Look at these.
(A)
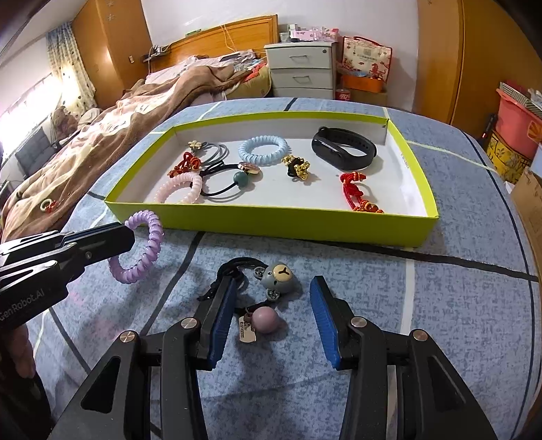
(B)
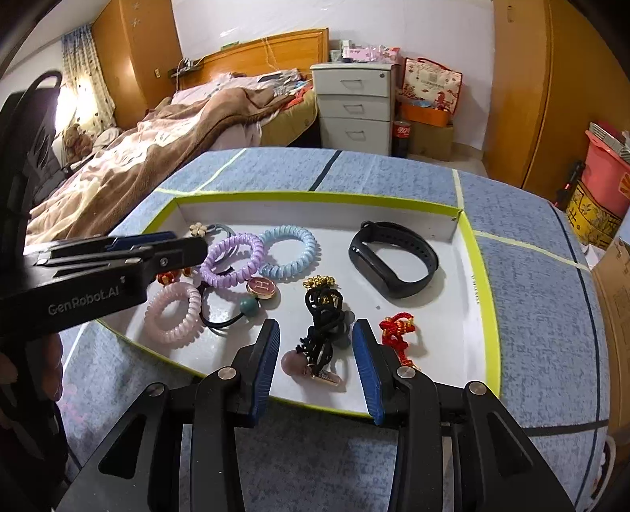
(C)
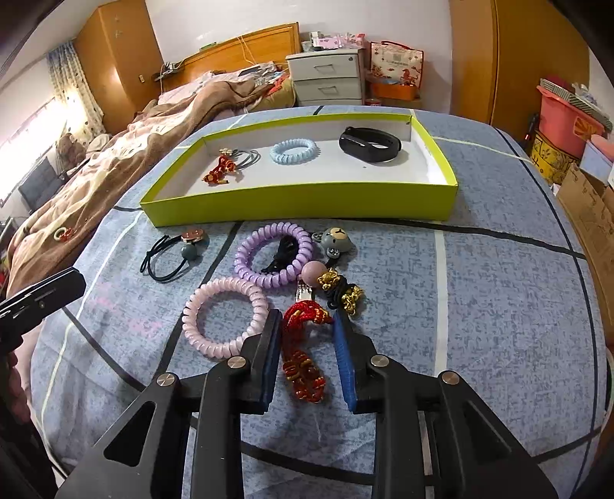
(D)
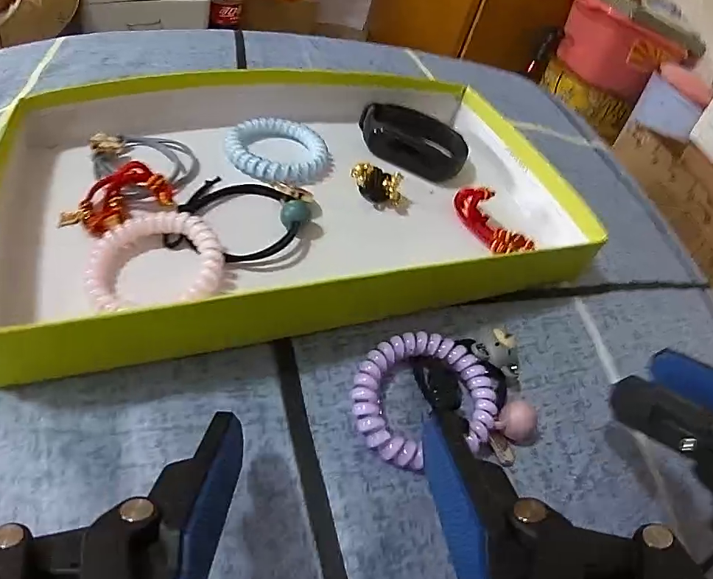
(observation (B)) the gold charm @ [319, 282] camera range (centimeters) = 15.5
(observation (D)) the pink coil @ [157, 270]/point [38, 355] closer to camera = point [38, 355]
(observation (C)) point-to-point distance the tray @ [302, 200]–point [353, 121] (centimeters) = 15.4
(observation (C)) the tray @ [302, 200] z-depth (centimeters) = 16.3
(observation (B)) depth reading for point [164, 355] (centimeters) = 14.1
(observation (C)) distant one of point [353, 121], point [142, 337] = point [353, 121]
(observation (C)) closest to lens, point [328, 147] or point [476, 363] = point [476, 363]
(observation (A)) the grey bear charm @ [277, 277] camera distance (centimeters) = 11.7
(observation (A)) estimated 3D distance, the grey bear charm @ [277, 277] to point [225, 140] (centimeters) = 20.3
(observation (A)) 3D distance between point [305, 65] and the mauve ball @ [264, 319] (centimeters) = 132.8
